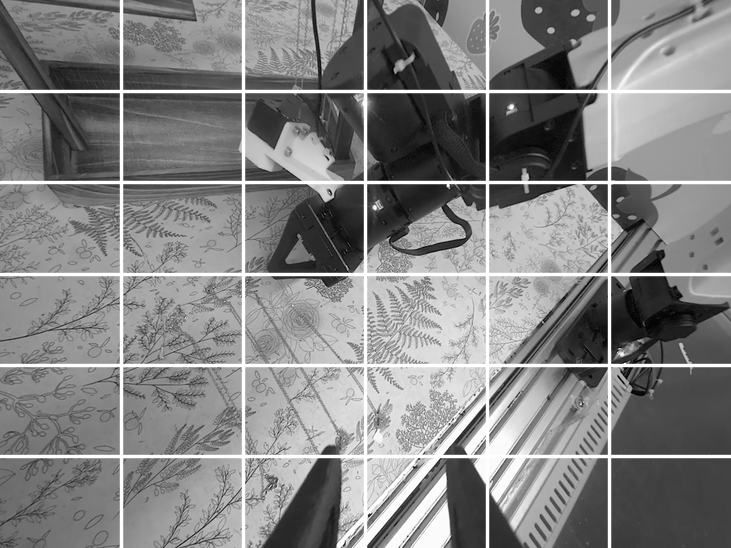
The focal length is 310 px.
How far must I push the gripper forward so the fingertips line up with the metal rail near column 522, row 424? About 20 cm.
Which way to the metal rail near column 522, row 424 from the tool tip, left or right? Right.
